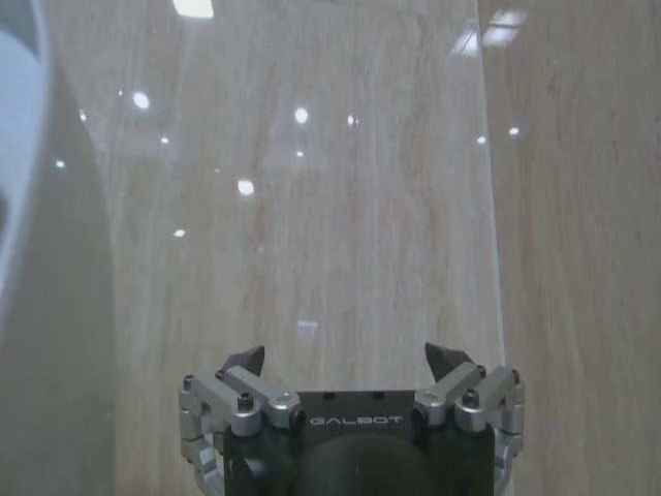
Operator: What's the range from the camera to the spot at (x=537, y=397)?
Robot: Depth: 315 millimeters.
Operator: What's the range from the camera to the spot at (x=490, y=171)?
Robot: Depth: 408 millimeters.
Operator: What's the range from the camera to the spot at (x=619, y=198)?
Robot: Depth: 243 millimeters.
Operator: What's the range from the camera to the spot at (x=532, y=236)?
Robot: Depth: 335 millimeters.
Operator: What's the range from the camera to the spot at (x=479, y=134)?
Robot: Depth: 420 millimeters.
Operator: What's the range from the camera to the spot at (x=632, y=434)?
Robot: Depth: 225 millimeters.
